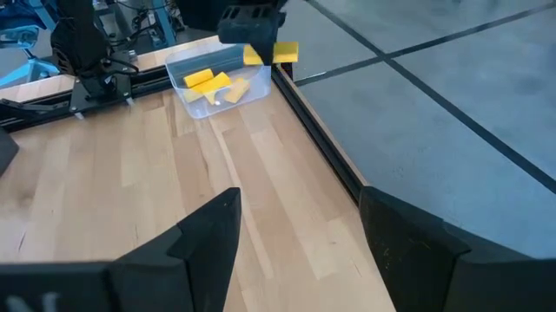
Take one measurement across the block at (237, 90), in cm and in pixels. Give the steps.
True span ≈ 5.4 cm
Edge pixels: (230, 101), (245, 79)
Span in pixels = √((245 − 230)² + (101 − 79)²) = 27 px
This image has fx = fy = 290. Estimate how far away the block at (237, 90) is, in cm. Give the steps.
Depth = focal length × true span / span in pixels = 290 × 5.4 / 27 = 58.0 cm
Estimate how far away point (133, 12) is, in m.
2.21
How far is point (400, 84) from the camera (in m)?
1.86
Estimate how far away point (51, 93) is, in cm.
65.7
